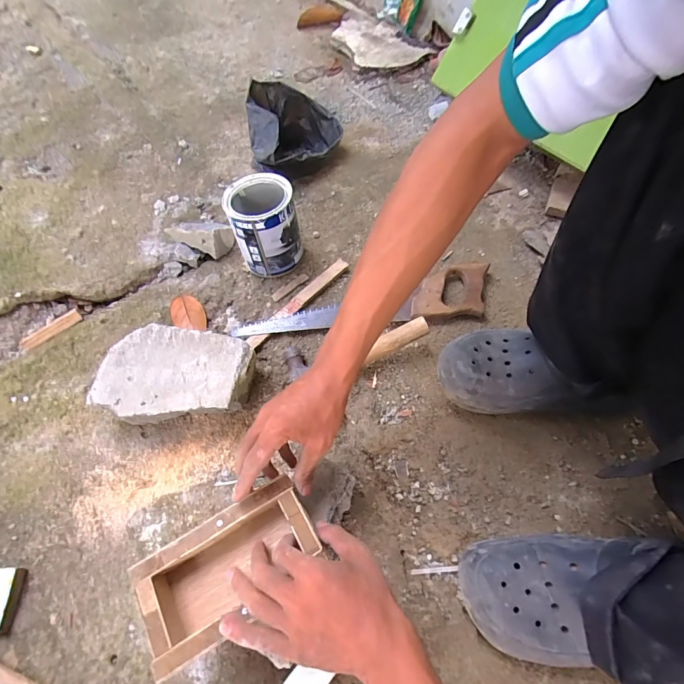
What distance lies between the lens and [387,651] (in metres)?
0.267

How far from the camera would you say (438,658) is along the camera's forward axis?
40.7 cm

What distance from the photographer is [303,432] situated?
35.2 cm

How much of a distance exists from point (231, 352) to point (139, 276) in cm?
31.7

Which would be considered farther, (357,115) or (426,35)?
(426,35)

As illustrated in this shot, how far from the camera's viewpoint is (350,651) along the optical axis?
284mm

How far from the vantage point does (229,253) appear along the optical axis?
71.7 centimetres

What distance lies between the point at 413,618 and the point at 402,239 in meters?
0.419

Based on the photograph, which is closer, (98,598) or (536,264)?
(98,598)

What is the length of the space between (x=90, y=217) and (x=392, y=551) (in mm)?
830

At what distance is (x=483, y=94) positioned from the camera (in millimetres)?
293

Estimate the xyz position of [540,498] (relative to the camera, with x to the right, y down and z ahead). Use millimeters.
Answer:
(254, 202, 489)

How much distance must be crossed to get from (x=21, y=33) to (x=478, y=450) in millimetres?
1638

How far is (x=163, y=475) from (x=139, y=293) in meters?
0.354

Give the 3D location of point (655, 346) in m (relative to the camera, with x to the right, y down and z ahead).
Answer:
(0.306, 0.005, 0.384)

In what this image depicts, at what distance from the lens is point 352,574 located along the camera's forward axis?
311mm

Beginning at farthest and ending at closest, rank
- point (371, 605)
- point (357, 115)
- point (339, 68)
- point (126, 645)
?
1. point (339, 68)
2. point (357, 115)
3. point (126, 645)
4. point (371, 605)

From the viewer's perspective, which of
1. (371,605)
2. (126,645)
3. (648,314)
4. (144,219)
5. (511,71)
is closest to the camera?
(511,71)

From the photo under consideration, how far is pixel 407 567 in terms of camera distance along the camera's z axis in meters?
0.460

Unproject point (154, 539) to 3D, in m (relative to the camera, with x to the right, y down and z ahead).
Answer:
(-0.243, 0.257, 0.468)

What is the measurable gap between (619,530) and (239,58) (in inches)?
51.47

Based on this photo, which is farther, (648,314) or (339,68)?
(339,68)

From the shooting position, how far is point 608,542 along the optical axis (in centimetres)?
40.8
